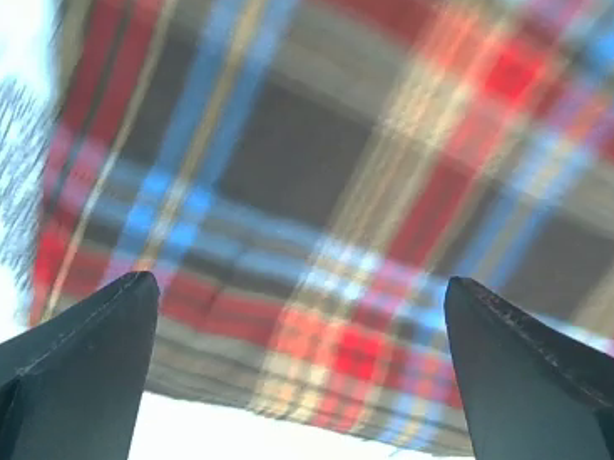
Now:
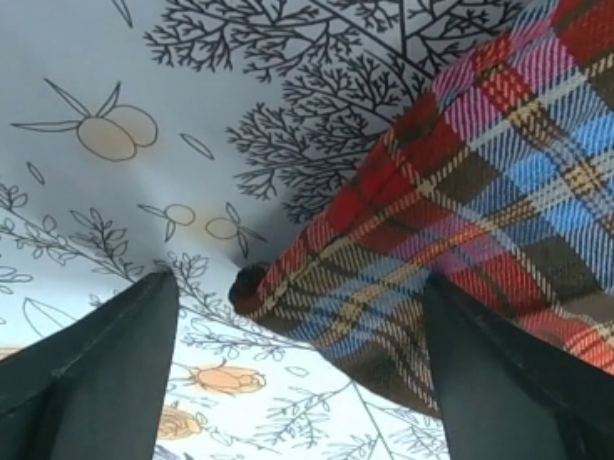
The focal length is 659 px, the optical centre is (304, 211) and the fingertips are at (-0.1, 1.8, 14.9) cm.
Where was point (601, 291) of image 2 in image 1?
[241, 269]
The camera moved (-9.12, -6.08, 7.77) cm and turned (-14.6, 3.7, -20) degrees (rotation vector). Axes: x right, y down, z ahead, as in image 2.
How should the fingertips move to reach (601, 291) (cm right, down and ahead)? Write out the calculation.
Match in image 1: (241, 269)
Lens distortion: small
Corrected for the turn = (241, 269) rotated by (14.6, -3.7, 20) degrees = (210, 70)
Disparity in x = 210 - 601 = -391 px
Pixels from centre = 210 - 304 = -94 px
Depth = (focal length * move right - pixels from centre * move ahead) / disparity = (659 * (-9.12) - (-94) * 7.77) / (-391) = (-6010.08 - (-730.38)) / (-391) = -5279.7 / (-391) = 13.5 cm
Right of the camera = (x - centre x) * depth / focal length = (601 - 304) * 13.5 / 659 = 6.1 cm
Down from the camera = (y - centre y) * depth / focal length = (291 - 211) * 13.5 / 659 = 1.6 cm
Offset = (right, down, depth) - fingertips = (6.1, 1.6, 13.5) - (-0.1, 1.8, 14.9) = (6.2, -0.2, -1.4) cm
If I closed now, would that point be between the fingertips? no
